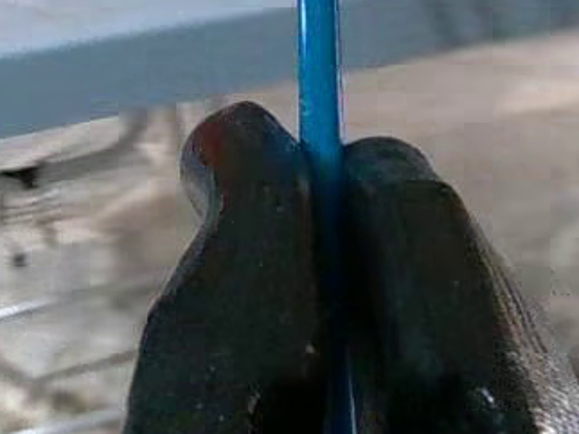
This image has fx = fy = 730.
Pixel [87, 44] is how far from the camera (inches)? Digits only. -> 11.5
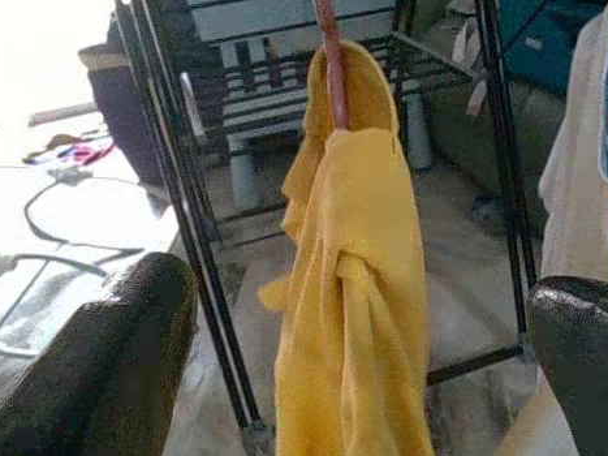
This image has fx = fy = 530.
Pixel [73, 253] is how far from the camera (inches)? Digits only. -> 55.7
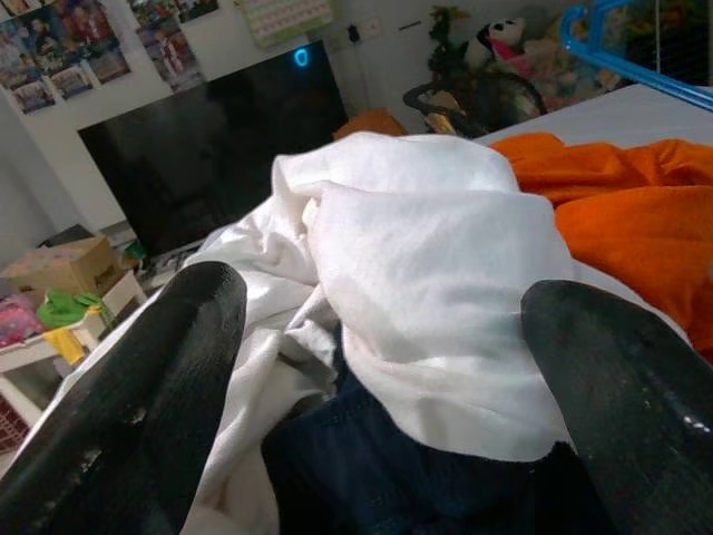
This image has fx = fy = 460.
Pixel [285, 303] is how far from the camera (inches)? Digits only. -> 7.3
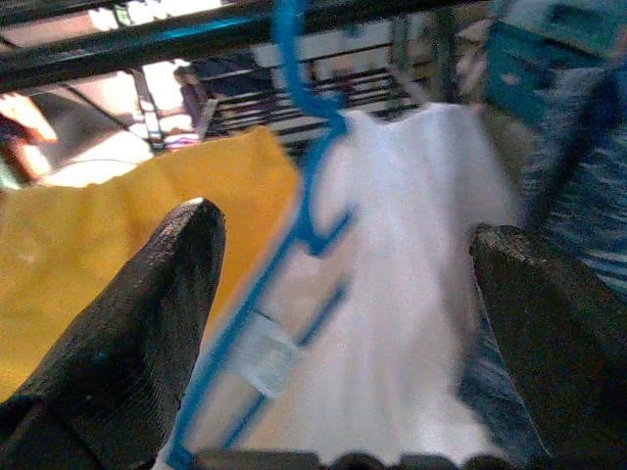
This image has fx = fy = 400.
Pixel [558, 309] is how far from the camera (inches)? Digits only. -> 2.8
